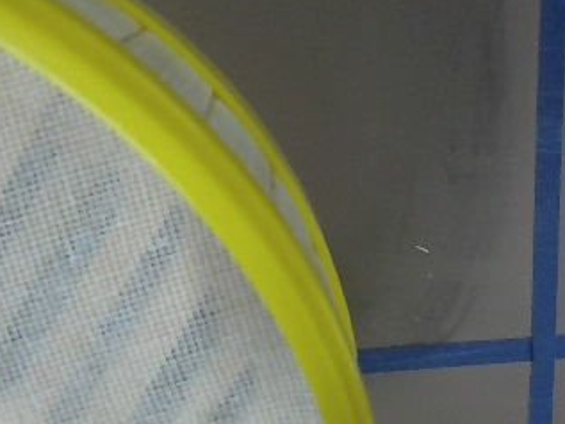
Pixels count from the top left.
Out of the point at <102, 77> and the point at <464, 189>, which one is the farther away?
point at <464, 189>
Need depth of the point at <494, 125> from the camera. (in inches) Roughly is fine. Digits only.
12
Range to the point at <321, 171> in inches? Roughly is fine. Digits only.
11
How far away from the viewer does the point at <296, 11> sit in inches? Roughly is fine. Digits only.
11
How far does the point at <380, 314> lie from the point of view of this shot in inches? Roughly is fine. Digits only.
12
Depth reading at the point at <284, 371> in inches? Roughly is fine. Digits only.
6
